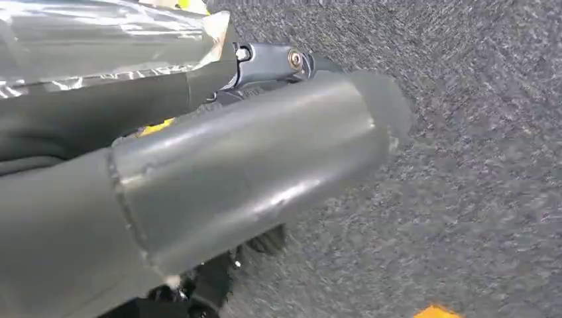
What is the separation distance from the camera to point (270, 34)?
19.3 cm

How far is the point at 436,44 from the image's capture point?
16.6 centimetres

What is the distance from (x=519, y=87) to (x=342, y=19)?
0.109 metres

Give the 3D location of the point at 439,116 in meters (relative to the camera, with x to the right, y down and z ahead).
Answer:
(0.092, -0.026, 0.170)

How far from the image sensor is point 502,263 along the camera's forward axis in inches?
6.71

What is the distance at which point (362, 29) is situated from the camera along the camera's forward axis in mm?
176

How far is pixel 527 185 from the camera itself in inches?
6.37

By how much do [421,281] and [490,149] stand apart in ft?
0.308

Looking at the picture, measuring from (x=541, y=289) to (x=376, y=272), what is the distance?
0.093 metres

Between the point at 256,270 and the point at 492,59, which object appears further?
the point at 256,270

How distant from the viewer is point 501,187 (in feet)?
0.543

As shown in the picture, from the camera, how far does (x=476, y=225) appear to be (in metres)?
0.172

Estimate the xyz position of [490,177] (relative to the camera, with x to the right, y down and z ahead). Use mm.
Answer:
(121, 10, 167)

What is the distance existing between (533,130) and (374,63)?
0.317 feet

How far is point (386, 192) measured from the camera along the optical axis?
185mm

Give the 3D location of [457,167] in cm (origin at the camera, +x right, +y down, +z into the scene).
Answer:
(10.4, 0.4, 17.1)

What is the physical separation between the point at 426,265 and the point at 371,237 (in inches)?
1.51

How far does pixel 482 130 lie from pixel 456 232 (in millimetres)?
65

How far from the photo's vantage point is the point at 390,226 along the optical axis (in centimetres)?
18.7
